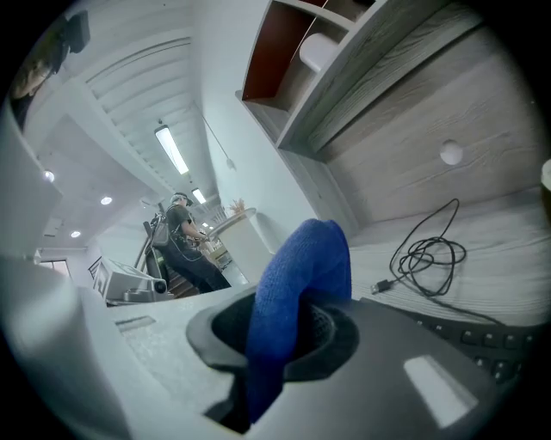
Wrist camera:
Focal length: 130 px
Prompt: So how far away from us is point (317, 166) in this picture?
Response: 36.9 cm

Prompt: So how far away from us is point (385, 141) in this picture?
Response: 21.6 cm

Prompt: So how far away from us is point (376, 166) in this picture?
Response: 26.4 cm

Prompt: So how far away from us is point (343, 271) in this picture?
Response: 9.8 cm

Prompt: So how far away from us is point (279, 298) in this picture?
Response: 6.5 cm

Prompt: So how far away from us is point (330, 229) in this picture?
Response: 9.8 cm

